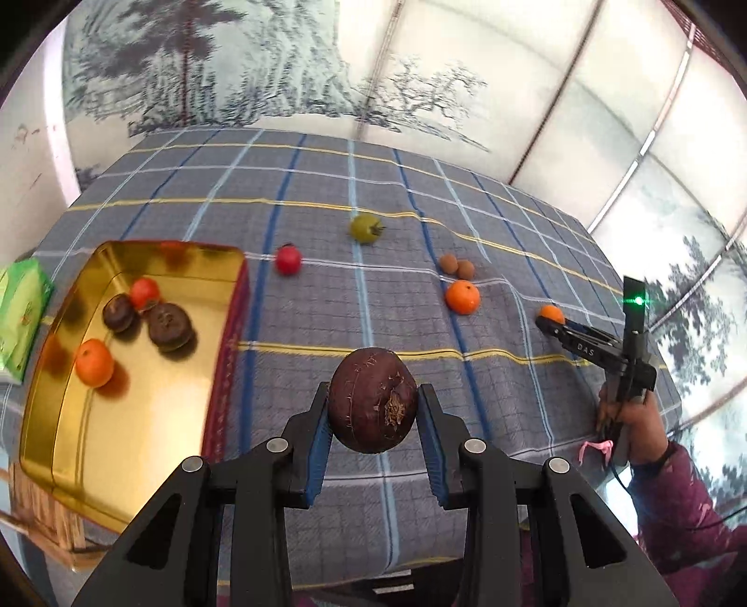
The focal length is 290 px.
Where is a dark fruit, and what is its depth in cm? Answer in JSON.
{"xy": [372, 401], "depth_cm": 9.4}
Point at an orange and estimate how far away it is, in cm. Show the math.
Position in the image: (462, 296)
Edge pixels: (450, 285), (475, 310)
Apparent size = √((475 − 450)² + (310 − 285)²) = 35 px
True size ≈ 3.9 cm
Depth = focal length × true size / apparent size = 290 × 3.9 / 35 = 32.3 cm
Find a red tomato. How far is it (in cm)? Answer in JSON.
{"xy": [286, 256], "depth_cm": 26.8}
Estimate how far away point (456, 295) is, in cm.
30.2
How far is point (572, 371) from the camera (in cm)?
31.1
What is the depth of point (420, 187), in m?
0.492
